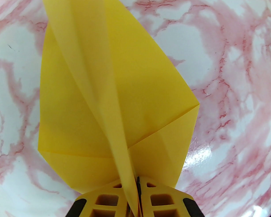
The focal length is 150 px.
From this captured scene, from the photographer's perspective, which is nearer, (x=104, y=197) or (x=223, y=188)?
(x=104, y=197)

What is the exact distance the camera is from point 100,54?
0.270 feet

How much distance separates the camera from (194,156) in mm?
95

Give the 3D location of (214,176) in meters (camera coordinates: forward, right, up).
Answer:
(0.099, 0.064, -0.055)

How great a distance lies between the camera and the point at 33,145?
0.276ft

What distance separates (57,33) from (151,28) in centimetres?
6.1

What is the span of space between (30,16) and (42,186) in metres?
0.133

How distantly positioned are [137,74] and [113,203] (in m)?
0.075

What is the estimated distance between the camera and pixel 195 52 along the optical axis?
8.8cm

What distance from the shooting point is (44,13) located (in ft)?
0.247

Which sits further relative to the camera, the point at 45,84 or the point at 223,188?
the point at 223,188

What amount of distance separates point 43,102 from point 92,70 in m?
0.038

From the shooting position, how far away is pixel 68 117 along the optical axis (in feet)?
0.277

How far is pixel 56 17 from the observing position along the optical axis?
7.6cm

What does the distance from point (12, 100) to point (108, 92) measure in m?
0.074

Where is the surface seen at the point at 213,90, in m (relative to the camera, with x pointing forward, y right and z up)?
(0.091, 0.053, 0.012)

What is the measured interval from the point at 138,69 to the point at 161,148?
50 mm

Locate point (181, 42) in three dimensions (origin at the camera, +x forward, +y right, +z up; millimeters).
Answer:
(86, 29, 43)

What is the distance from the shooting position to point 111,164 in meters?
0.089

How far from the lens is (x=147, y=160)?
0.297 feet
